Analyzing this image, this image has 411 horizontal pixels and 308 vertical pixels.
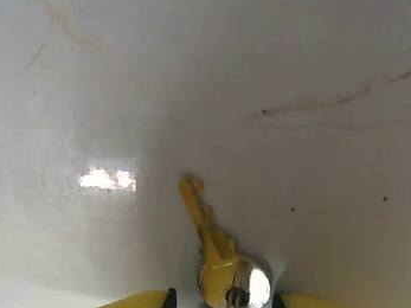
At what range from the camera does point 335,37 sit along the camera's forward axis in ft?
0.22

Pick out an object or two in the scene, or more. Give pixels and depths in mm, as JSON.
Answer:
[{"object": "brass key", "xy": [213, 249], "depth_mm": 86}]

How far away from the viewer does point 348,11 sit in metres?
0.07

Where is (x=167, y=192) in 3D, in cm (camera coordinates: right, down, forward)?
(-0.7, 0.7, 8.5)

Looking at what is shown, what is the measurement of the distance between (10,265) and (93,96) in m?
0.05

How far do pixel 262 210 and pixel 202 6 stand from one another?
0.04 meters

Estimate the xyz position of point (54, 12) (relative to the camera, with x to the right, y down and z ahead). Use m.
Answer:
(-0.024, -0.023, 0.076)

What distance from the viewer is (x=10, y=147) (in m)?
0.09

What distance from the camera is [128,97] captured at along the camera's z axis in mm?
79

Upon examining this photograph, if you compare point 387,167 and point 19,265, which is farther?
point 19,265

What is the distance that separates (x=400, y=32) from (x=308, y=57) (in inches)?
0.53

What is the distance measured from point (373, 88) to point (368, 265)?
0.107 feet

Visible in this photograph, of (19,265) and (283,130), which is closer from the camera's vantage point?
(283,130)

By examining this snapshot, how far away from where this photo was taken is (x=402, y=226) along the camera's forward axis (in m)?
0.08

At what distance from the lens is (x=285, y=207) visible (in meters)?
0.08

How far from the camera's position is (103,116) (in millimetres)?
82

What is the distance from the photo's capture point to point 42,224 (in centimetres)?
9.5

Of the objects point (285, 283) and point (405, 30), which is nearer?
point (405, 30)
